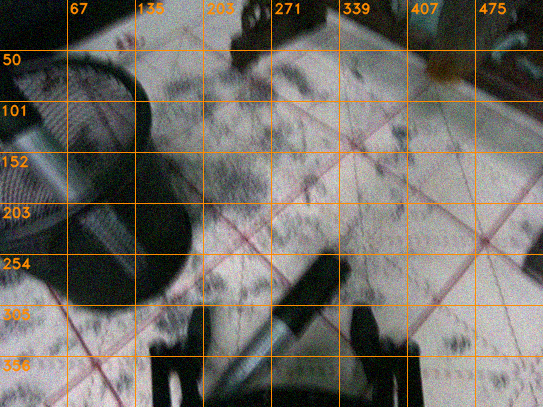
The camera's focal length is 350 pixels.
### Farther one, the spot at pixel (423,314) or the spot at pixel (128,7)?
spot at pixel (128,7)

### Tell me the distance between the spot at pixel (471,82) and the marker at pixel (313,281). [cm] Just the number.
14.4

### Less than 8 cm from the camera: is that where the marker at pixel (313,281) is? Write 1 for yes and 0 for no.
0

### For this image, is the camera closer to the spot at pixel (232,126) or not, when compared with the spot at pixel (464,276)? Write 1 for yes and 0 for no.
0

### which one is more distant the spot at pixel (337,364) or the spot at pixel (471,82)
spot at pixel (471,82)

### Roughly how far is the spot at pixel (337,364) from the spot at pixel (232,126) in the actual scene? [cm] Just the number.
16.9

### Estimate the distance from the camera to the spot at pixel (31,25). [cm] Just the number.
31.4

